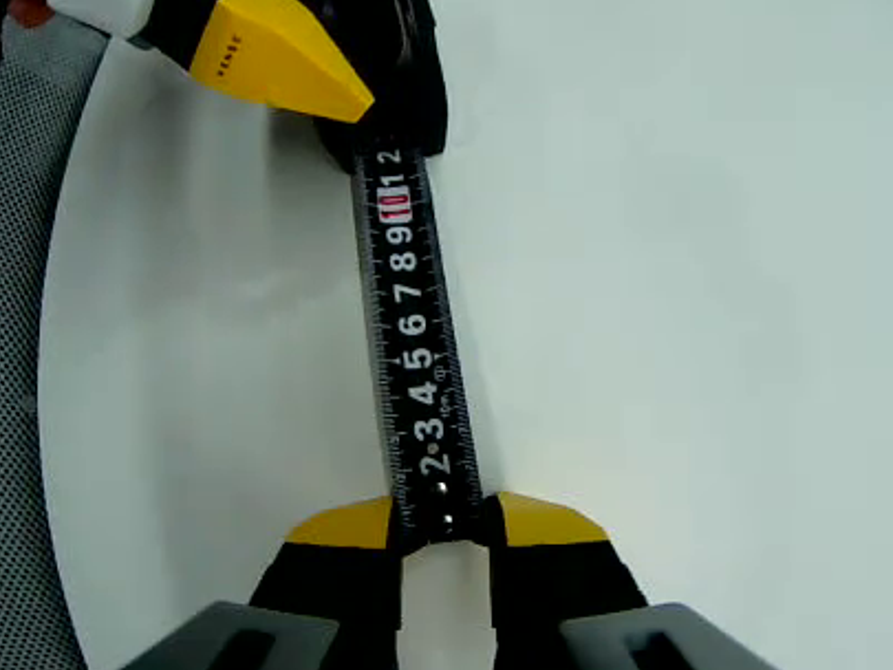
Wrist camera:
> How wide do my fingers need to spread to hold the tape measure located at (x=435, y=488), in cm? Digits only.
2.3
